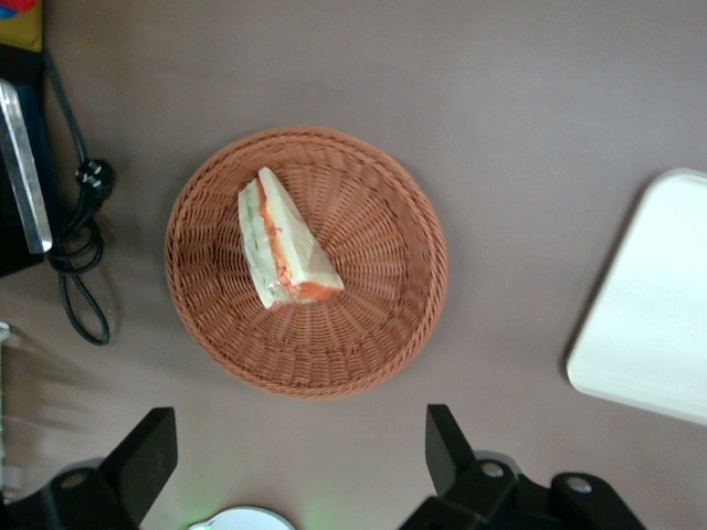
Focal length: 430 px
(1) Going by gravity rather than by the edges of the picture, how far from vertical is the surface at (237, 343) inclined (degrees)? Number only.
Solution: 41
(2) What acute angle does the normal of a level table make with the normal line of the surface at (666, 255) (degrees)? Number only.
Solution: 0
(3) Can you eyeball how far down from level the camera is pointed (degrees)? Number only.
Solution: 72
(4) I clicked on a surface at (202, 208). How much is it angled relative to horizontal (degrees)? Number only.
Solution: 56
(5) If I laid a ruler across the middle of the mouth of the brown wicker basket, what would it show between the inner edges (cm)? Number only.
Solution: 27.4
